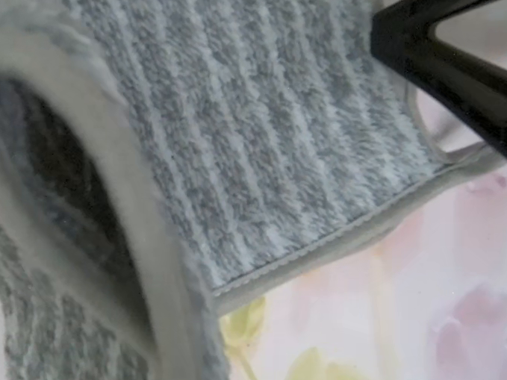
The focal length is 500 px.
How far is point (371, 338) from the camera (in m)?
0.197
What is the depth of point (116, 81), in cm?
17.4
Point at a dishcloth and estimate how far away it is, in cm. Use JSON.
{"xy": [188, 137], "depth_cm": 17.7}
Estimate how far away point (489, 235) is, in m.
0.205
